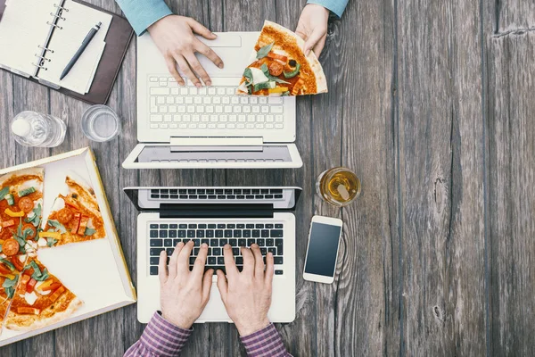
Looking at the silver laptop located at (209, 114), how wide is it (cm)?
The silver laptop located at (209, 114): about 32.5 cm.
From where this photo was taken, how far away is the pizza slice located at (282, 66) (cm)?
The pizza slice located at (282, 66) sits about 104.8 cm away.
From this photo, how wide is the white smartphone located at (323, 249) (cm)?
About 6.3 cm.
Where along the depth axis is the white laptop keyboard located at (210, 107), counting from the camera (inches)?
Roughly 41.6 in from the viewpoint.
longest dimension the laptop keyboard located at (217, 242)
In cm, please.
Approximately 27.5 cm.
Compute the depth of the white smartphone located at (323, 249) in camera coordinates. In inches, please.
43.0 in, roughly.
